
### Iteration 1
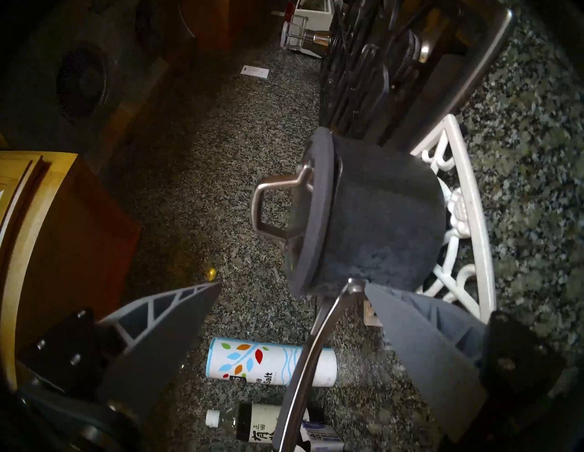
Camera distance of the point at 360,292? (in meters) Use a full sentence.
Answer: The range from the camera to the point at 360,292 is 0.158 m.
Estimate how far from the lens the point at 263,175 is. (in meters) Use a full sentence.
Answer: In this image, the depth of the point at 263,175 is roughly 0.656 m.
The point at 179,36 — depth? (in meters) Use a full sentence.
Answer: The distance from the camera to the point at 179,36 is 0.785 m.
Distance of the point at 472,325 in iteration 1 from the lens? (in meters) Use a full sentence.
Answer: The distance between the lens and the point at 472,325 in iteration 1 is 0.060 m.
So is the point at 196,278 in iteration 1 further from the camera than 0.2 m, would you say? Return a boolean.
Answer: true

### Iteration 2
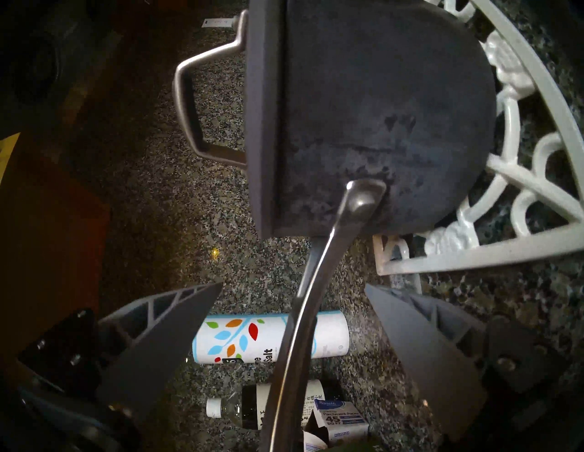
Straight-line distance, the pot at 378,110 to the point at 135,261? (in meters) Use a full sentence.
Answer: The direct distance between the pot at 378,110 and the point at 135,261 works out to 0.507 m.
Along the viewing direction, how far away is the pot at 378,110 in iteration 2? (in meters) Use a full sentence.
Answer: From the lens, the pot at 378,110 in iteration 2 is about 0.067 m away.
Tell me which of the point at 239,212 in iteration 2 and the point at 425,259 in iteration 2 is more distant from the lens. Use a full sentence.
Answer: Of the point at 239,212 in iteration 2 and the point at 425,259 in iteration 2, the one with the larger depth is the point at 239,212 in iteration 2.

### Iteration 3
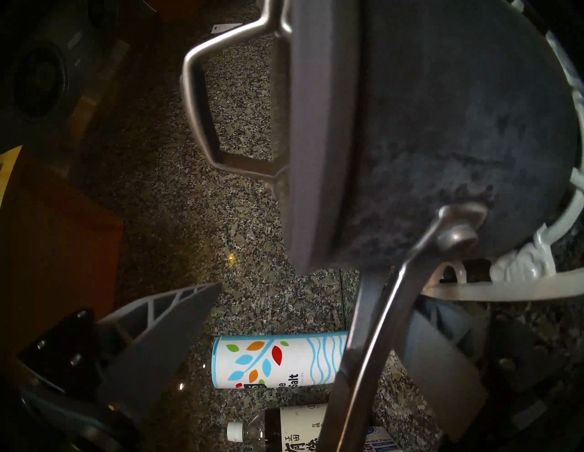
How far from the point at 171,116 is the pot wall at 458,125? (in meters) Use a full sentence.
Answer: The straight-line distance between the pot wall at 458,125 and the point at 171,116 is 0.671 m.
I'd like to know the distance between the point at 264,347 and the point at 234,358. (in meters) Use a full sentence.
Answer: The point at 234,358 lies at a distance from the point at 264,347 of about 0.038 m.
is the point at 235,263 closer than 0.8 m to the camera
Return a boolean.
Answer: true
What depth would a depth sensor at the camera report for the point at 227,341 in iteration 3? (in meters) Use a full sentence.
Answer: From where the picture was taken, the point at 227,341 in iteration 3 is about 0.270 m away.
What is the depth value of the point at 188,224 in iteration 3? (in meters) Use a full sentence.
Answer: The camera sees the point at 188,224 in iteration 3 at a depth of 0.451 m.
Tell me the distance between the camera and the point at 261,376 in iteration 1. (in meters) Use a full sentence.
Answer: The camera sees the point at 261,376 in iteration 1 at a depth of 0.330 m.
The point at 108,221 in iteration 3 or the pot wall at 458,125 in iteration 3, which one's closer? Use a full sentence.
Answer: Comparing the pot wall at 458,125 in iteration 3 and the point at 108,221 in iteration 3, the smaller distance from the camera belongs to the pot wall at 458,125 in iteration 3.
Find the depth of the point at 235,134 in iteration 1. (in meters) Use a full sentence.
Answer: From the look of it, the point at 235,134 in iteration 1 is 0.706 m from the camera.
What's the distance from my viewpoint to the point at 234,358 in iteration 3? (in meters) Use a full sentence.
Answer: The camera sees the point at 234,358 in iteration 3 at a depth of 0.252 m.
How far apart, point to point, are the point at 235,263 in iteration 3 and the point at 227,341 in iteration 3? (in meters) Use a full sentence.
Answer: The point at 227,341 in iteration 3 lies at a distance from the point at 235,263 in iteration 3 of about 0.181 m.
